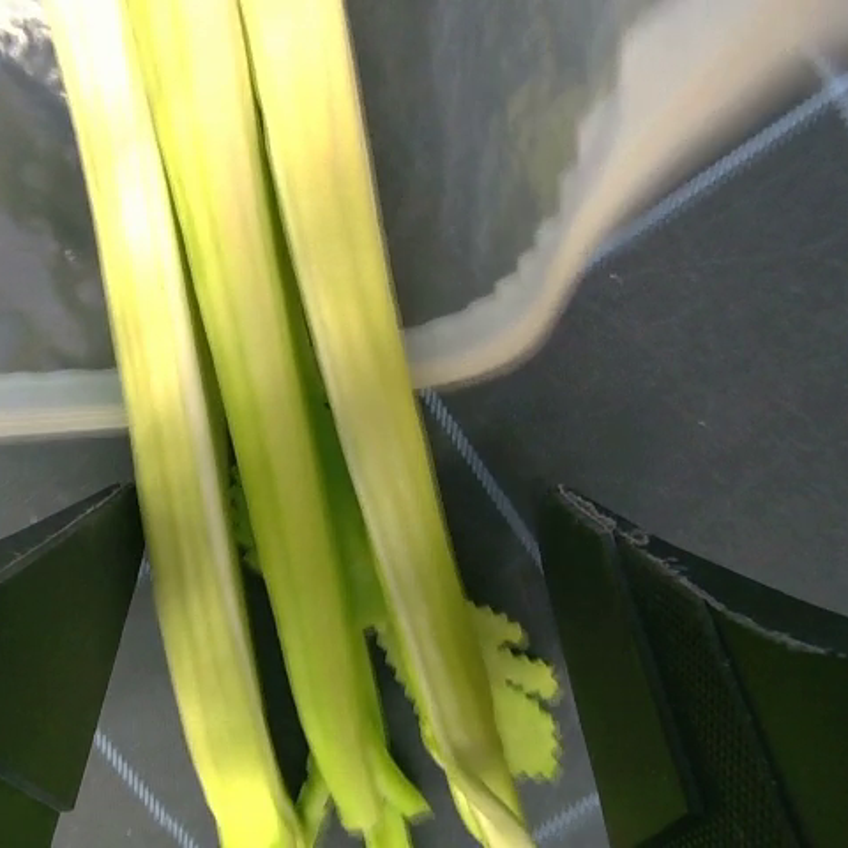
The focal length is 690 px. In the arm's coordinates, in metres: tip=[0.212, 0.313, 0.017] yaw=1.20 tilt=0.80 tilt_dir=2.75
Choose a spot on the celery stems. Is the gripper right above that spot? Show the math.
Celery stems: pixel (297, 444)
Where the gripper would land: (337, 506)
Error right in the image ≈ -0.007 m
Error up in the image ≈ 0.015 m
Image right, in the arm's axes = (cos(yaw), sin(yaw)) = (cos(1.20), sin(1.20)) = (0.362, 0.932)
Image up, in the arm's axes = (-sin(yaw), cos(yaw)) = (-0.932, 0.362)
Move = error right × image right + error up × image up = -0.007 × (0.362, 0.932) + 0.015 × (-0.932, 0.362) = (-0.017, -0.001) m
Goal = tip + move = (0.212, 0.313) + (-0.017, -0.001) = (0.195, 0.312) m
Distance to move = √((-0.017)² + (-0.001)²) = 0.017 m
Lined up (within 0.02 m)? 0.017 < 0.02, so yes
